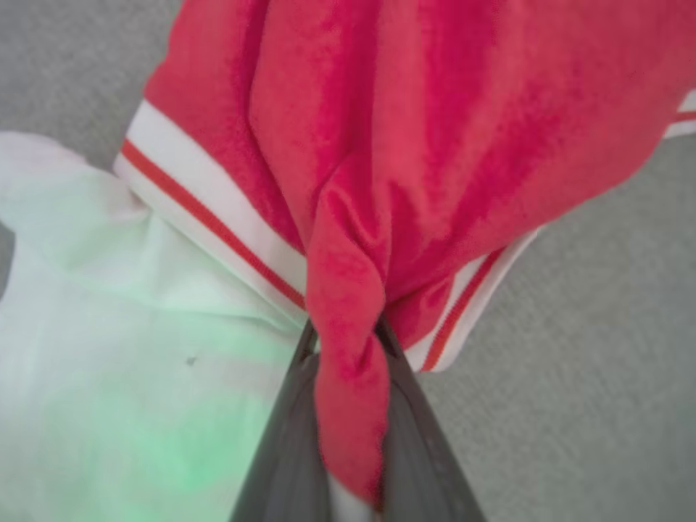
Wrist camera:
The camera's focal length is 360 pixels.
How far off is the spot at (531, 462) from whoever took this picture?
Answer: 0.128 m
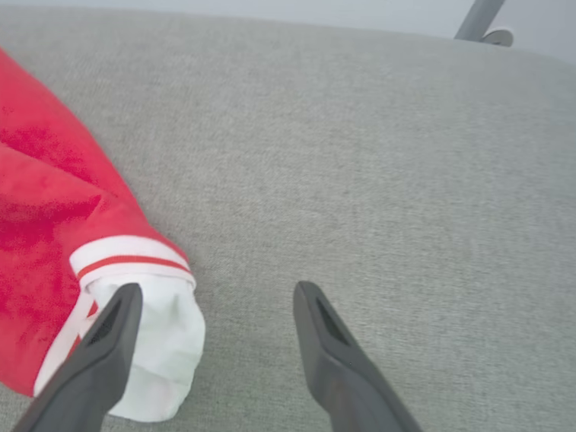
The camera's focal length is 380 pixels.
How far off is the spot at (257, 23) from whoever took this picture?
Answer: 0.364 m
